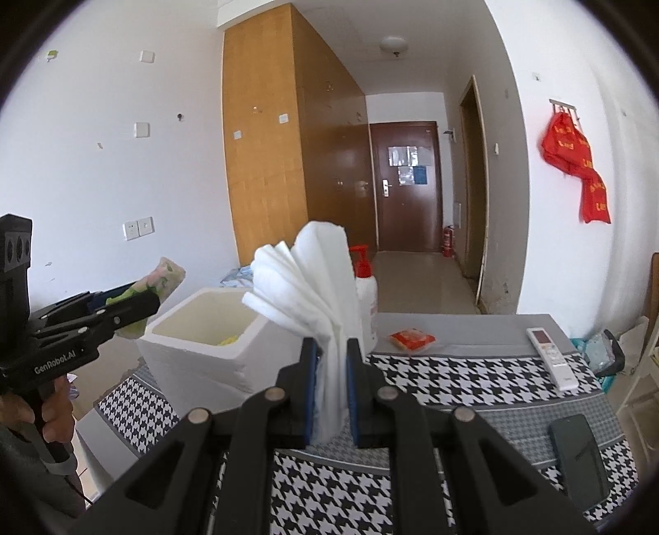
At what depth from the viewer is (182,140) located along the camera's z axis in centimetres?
113.1

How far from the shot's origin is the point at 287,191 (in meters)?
1.471

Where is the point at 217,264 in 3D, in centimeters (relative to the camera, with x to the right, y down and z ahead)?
(-74.6, -10.6, 155.7)

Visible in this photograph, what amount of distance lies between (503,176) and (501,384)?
1526 millimetres

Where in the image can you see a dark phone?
(576, 457)

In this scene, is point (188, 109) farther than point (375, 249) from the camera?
No

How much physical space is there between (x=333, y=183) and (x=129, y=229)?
1.498m

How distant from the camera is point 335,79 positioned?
6.009ft

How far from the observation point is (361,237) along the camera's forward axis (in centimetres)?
292.7

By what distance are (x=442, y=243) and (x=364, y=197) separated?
57.87 inches

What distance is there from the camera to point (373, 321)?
0.443m

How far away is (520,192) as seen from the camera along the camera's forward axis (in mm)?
1039

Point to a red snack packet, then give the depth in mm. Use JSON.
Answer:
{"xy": [411, 340], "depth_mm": 443}

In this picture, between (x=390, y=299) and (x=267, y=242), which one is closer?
(x=267, y=242)

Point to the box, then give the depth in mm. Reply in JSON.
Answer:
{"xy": [197, 350], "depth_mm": 228}

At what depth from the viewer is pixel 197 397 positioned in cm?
25.8

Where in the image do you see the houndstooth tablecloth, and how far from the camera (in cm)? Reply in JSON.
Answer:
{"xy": [452, 379], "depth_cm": 35.6}

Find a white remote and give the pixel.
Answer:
[551,358]

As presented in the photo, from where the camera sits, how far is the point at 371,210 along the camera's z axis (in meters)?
3.432

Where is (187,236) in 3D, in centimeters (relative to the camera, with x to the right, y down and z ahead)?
(-83.4, -25.6, 129.8)

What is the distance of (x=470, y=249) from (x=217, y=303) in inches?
108.00

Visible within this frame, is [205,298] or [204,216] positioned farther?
[204,216]
